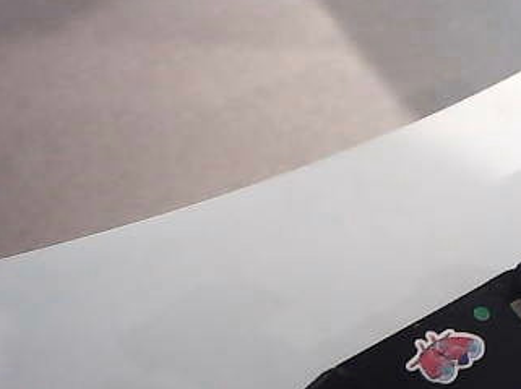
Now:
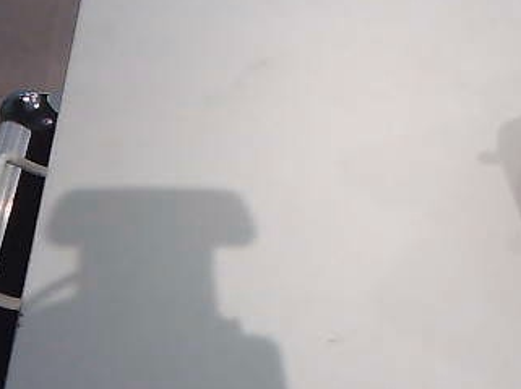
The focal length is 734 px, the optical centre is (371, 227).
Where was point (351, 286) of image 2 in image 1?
out of view
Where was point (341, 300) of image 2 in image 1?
out of view
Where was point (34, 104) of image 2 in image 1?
out of view
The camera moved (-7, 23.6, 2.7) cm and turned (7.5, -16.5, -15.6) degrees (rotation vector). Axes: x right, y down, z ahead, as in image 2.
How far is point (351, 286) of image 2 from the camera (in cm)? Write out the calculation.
Same point in image 1: out of view, so can't triangulate
Estimated depth ≈ 33.0 cm
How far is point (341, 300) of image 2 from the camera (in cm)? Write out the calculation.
Same point in image 1: out of view, so can't triangulate
Estimated depth ≈ 32.5 cm
